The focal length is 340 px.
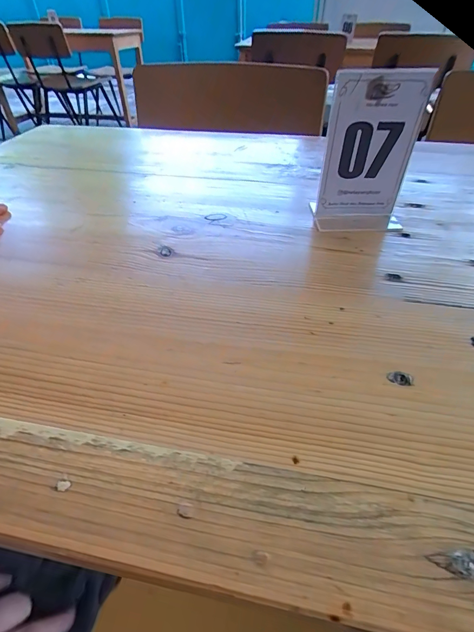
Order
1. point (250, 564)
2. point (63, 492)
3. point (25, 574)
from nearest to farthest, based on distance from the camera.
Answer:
point (250, 564) → point (63, 492) → point (25, 574)

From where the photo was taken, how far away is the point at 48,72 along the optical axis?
7.009 ft

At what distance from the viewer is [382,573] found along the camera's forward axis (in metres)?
0.133

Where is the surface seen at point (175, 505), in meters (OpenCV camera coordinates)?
(-0.028, 0.085, 0.153)

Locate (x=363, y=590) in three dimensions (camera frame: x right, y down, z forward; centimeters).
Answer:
(4.8, 10.4, 12.9)

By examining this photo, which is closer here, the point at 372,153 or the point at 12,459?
the point at 12,459

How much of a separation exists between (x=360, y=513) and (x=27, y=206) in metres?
0.519

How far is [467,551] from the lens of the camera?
137mm

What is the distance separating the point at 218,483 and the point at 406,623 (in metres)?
0.085

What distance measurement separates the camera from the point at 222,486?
159mm

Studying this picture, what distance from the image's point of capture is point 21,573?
0.354 metres

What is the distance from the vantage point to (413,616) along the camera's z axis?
12.3 centimetres

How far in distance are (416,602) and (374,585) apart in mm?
15

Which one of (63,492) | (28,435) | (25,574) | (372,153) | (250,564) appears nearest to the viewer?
(250,564)

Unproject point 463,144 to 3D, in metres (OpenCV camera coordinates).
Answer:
(0.354, -0.268, 0.533)

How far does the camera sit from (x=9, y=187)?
451mm

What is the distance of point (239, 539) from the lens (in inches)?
5.61

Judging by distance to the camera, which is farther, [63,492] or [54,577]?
[54,577]

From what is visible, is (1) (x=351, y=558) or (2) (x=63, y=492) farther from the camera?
(2) (x=63, y=492)

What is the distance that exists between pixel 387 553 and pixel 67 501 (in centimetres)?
13.9

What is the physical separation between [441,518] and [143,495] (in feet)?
0.430

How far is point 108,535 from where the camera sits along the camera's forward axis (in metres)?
0.144

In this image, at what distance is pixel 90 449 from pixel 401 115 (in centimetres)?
33.9
